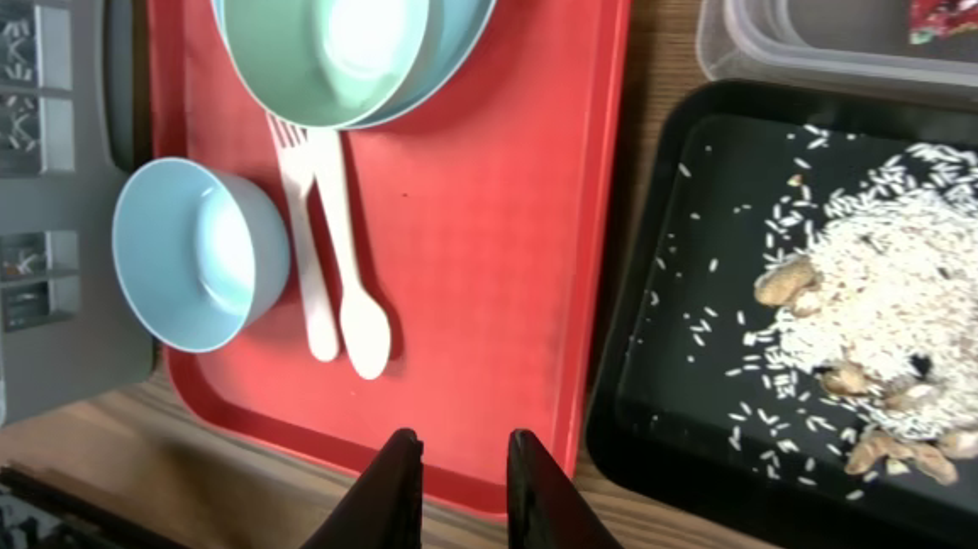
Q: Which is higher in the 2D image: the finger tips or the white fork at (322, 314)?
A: the white fork at (322, 314)
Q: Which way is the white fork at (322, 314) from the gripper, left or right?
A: left
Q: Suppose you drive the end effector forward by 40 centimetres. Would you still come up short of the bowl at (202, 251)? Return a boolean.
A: false
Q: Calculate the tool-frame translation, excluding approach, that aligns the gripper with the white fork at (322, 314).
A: left: 8.9 centimetres, then down: 10.7 centimetres
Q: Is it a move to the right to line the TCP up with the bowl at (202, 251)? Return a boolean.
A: false
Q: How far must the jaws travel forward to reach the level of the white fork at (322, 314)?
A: 22.5 centimetres
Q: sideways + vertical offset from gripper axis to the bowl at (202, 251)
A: left: 18.4 centimetres, then down: 8.7 centimetres
